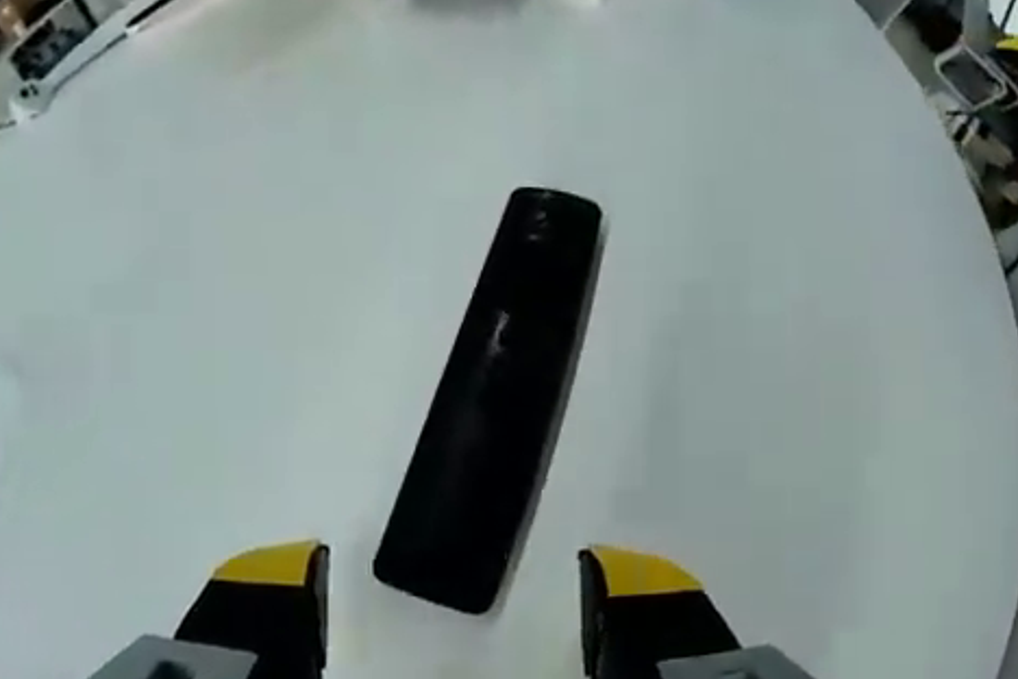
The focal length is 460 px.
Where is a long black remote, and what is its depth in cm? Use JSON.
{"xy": [464, 499], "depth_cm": 13.4}
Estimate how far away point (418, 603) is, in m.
0.128
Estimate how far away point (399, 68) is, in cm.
25.3
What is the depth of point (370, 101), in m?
0.239
